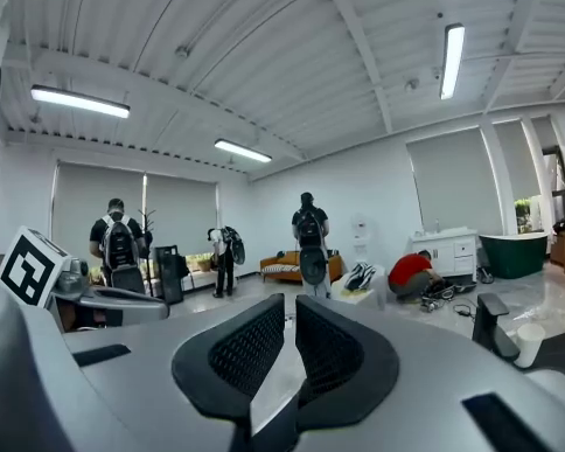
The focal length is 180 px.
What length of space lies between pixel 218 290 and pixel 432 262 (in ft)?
11.892

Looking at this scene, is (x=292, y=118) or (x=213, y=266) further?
(x=213, y=266)

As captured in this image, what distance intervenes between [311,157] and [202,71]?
2.667m

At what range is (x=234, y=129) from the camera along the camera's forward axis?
2.280m

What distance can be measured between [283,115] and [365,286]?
269.5 cm

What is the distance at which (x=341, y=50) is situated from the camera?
4.040ft

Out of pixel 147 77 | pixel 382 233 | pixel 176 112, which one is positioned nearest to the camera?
pixel 147 77

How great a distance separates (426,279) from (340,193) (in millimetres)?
2254

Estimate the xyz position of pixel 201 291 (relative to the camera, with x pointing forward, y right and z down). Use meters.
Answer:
(3.597, -1.763, 1.441)

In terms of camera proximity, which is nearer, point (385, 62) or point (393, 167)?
point (385, 62)

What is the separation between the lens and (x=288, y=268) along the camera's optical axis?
368.5 centimetres

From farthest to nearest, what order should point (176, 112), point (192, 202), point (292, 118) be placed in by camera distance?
point (192, 202) > point (292, 118) > point (176, 112)

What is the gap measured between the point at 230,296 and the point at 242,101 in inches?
128.74

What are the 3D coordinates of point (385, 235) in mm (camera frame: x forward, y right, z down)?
(2922, 1876, 197)

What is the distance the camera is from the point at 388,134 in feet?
8.526

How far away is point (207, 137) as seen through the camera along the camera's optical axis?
8.975 ft

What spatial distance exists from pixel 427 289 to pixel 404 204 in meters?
1.488

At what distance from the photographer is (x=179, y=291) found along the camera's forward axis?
2976mm

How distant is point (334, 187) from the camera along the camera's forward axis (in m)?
3.539

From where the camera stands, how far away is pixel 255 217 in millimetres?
4903

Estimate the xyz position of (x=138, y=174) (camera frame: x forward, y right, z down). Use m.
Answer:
(2.915, -2.927, -0.972)

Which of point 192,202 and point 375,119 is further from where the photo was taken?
point 192,202

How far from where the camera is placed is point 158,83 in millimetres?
1392
